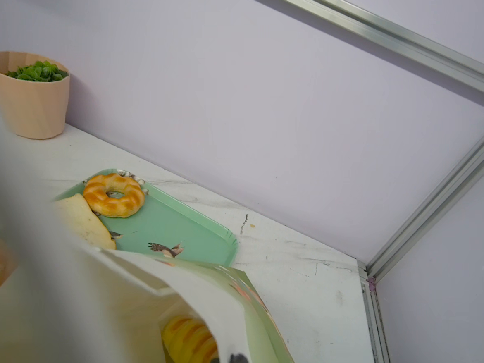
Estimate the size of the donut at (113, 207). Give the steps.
Actual size ≈ 10.2 cm
Edges: (84, 187), (142, 204)
Apparent size = √((142 − 84)² + (204 − 187)²) = 60 px
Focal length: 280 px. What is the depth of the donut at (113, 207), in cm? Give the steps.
Distance = focal length × actual size ÷ apparent size = 280 × 10.2 ÷ 60 = 47.6 cm
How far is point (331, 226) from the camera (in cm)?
65.3
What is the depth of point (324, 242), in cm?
67.8
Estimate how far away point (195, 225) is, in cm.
55.2
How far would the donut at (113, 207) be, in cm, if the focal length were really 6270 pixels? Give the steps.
Distance = focal length × actual size ÷ apparent size = 6270 × 10.2 ÷ 60 = 1065.9 cm
